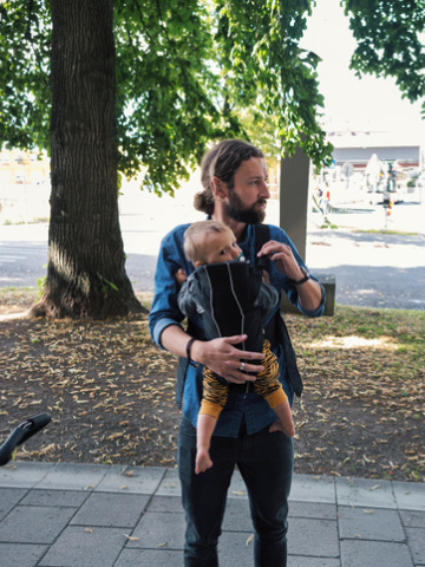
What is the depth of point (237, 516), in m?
3.300
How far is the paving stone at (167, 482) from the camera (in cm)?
363.7
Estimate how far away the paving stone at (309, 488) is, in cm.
367.8
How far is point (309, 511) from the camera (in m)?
3.412
